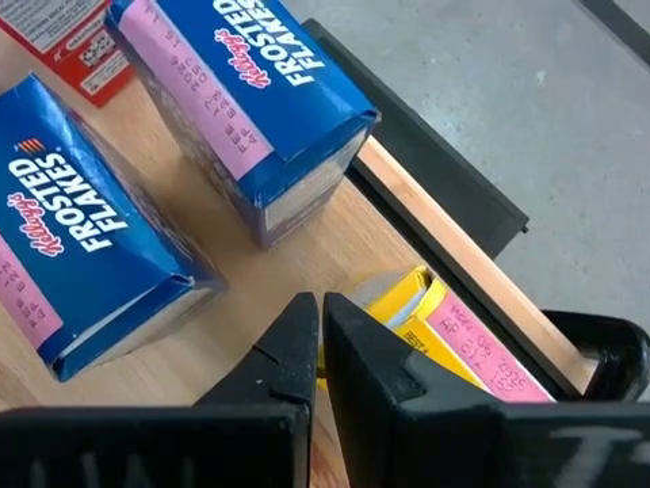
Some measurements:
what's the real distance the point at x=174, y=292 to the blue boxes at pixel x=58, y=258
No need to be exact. 1 inch.
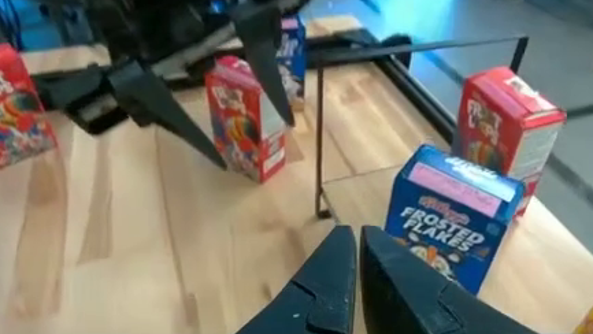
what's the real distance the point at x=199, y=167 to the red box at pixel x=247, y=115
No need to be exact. 4 inches.
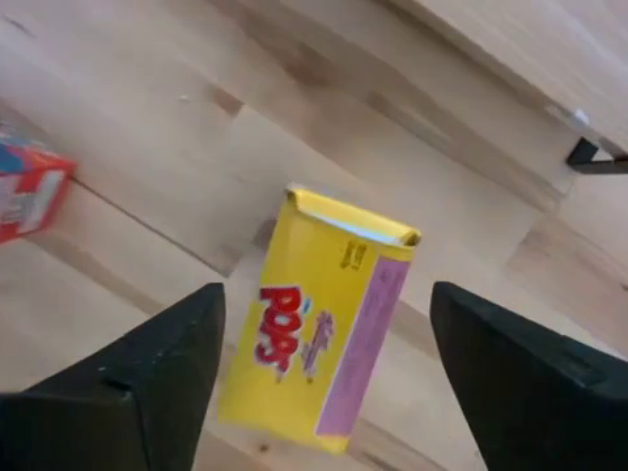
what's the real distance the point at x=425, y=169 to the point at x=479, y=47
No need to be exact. 3 inches.
